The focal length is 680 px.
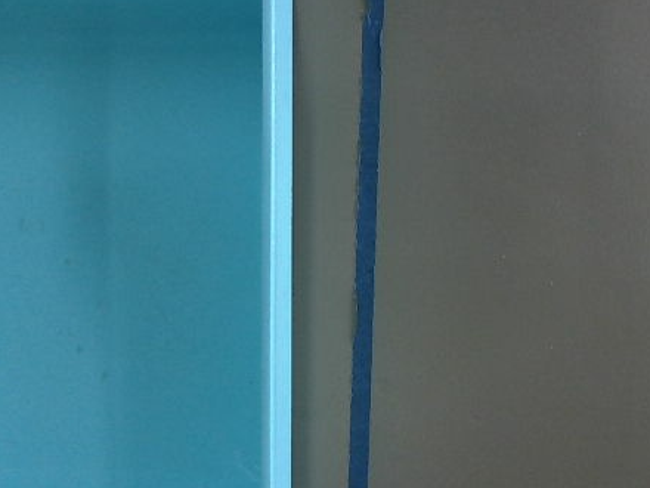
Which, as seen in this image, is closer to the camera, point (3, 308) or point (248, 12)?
point (248, 12)

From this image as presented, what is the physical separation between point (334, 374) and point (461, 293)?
0.08 metres

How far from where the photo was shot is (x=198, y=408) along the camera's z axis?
357 mm

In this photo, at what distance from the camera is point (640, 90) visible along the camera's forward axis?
0.32 metres

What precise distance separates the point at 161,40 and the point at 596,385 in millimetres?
277

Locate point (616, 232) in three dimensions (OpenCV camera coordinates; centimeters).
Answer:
(14.4, -0.5, 33.2)

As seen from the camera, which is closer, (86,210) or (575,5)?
(575,5)

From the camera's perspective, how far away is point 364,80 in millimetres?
335

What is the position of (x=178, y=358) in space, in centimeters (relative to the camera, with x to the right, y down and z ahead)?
(-7.5, 5.8, 35.5)

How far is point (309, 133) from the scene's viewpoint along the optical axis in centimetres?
34.0

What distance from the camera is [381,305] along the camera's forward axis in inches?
13.64

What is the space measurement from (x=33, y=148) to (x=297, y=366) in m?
0.17

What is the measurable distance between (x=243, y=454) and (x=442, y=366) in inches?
4.42

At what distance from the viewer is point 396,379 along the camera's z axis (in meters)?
0.35

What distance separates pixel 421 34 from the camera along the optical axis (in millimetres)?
330

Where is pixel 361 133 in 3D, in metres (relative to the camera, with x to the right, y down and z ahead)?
(0.018, -0.055, 0.338)

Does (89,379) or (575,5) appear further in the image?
(89,379)

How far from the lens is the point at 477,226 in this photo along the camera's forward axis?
1.107 ft

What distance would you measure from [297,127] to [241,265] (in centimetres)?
7.5

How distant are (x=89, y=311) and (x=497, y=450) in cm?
22.0

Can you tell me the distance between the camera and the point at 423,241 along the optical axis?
34.1 cm
